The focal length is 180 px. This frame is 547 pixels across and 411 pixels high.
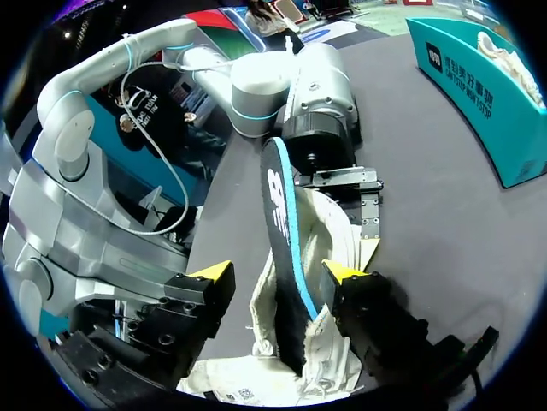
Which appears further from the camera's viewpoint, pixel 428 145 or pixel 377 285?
pixel 428 145

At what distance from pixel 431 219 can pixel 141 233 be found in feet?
2.28

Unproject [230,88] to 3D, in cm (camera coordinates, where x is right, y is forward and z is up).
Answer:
(-9.7, 32.1, 22.4)

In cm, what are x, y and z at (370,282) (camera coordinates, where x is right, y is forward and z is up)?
(4.5, 7.2, -4.2)

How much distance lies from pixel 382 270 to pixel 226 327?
0.847 feet

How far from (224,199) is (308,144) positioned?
11.99 inches

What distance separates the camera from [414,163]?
0.660ft

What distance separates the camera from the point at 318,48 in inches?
9.47

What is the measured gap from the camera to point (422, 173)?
0.19 m

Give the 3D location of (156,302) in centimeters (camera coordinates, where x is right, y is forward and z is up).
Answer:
(-50.7, 54.1, -44.6)

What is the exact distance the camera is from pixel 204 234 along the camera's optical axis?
399mm

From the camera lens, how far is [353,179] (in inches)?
7.21

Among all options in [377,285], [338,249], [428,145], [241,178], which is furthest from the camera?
[241,178]

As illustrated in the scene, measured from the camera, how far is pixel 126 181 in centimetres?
157.8

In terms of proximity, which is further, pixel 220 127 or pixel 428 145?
pixel 220 127

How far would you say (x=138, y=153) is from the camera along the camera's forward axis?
5.658ft

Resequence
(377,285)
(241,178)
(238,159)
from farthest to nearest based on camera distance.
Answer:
(238,159)
(241,178)
(377,285)

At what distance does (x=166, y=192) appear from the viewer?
2.07 metres

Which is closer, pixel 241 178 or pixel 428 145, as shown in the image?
pixel 428 145

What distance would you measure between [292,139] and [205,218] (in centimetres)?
34.8

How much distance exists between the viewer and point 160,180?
200.1 centimetres

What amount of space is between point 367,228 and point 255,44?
6.92 m

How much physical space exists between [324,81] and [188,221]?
0.96 m
